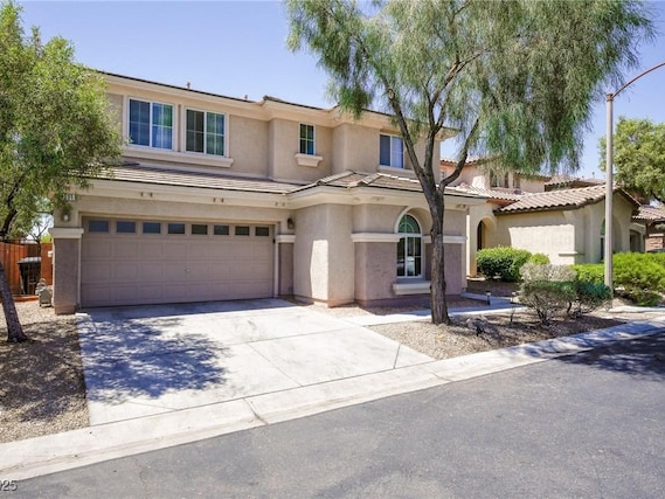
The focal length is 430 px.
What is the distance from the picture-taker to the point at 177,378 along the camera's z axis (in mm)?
6632

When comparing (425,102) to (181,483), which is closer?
(181,483)

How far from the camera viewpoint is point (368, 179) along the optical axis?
43.4 feet

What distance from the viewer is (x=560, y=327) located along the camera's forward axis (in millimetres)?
10748

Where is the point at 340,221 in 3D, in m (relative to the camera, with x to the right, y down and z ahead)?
(0.23, -0.83, 12.58)

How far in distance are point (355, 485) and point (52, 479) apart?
283 cm

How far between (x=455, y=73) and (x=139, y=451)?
9.16m

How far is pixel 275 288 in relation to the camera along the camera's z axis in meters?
14.2

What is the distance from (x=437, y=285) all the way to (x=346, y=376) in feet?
14.2

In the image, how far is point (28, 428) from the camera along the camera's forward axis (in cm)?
485

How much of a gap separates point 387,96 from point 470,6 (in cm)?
253

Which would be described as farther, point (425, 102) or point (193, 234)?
point (193, 234)

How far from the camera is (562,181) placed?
435 inches

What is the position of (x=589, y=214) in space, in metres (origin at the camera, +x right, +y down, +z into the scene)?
(11.30, -1.54, 18.93)

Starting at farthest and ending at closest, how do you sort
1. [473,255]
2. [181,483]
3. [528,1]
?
1. [473,255]
2. [528,1]
3. [181,483]

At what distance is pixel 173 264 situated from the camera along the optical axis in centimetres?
1272

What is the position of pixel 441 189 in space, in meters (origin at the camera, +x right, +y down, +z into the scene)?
(2.64, -1.45, 10.41)

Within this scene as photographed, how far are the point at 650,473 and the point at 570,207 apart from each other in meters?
16.7

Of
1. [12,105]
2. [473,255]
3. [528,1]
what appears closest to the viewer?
[12,105]

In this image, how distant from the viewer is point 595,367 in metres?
7.76

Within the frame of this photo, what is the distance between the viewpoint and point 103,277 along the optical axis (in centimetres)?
1178

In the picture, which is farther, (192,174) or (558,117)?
(192,174)

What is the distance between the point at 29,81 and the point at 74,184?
2.71 m
